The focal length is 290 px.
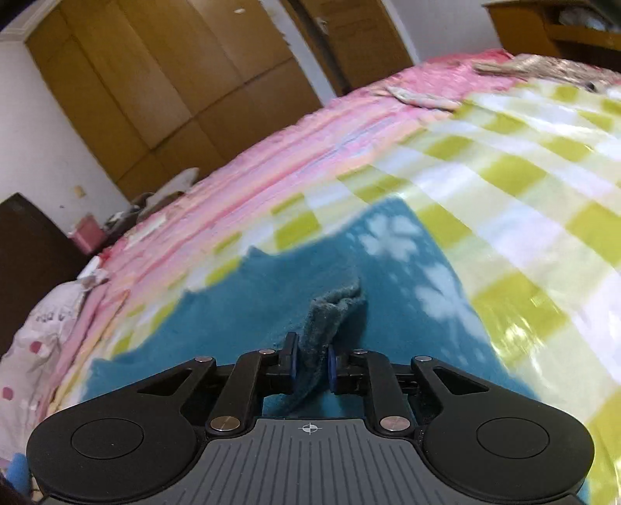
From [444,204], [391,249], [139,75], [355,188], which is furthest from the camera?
[139,75]

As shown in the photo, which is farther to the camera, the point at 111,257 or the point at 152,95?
the point at 152,95

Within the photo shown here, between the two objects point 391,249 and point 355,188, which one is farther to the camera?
point 355,188

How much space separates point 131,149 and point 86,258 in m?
1.040

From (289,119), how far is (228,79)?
0.549m

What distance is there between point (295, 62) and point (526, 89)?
1.830m

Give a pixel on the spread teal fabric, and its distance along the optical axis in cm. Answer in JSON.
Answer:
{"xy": [233, 311], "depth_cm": 26.5}

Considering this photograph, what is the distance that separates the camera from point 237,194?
626 mm

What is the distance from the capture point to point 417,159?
1.091 ft

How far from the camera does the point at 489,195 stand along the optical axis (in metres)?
0.221

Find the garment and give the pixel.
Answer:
(334, 311)

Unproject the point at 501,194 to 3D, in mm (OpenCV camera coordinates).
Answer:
(171, -66, 213)

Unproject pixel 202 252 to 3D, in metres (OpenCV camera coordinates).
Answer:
(-0.187, -0.028, 0.476)

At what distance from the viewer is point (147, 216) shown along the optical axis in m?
1.194

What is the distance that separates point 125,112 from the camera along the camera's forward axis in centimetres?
156.1

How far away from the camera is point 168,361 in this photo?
25.9 centimetres

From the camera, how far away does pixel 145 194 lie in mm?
1495

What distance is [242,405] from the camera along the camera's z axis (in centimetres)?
6.4

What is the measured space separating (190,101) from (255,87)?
467mm
